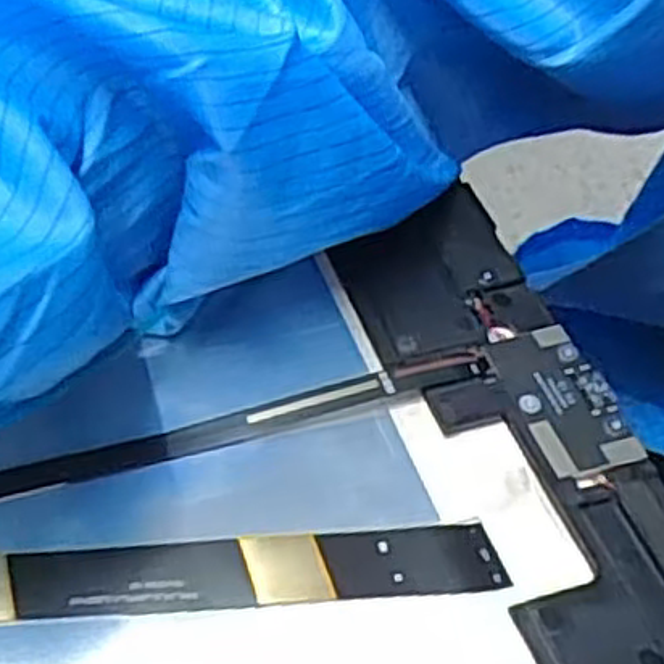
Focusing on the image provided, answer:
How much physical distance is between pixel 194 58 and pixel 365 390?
89mm

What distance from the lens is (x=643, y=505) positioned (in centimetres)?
21.7

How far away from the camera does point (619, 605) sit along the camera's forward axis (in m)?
0.202

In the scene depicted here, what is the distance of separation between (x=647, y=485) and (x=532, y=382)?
0.031 m

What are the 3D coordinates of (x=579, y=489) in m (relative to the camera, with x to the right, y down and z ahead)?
(0.050, 0.032, 0.219)

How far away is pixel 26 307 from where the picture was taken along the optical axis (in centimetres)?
15.0

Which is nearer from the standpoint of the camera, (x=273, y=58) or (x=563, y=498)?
(x=273, y=58)

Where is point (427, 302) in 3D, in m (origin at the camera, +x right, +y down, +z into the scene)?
(0.022, -0.008, 0.244)

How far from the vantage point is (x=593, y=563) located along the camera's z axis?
0.680ft

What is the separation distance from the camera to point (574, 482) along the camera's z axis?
0.720ft

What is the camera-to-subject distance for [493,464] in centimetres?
22.2

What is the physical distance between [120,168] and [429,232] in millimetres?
90

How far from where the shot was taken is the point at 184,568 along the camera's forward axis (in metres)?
0.199

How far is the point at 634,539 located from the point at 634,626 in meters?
0.019

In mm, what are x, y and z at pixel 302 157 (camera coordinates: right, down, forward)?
(-6, -36, 196)

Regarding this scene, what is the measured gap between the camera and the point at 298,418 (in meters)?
0.221

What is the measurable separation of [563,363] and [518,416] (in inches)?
0.75

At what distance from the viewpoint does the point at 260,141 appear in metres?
0.185
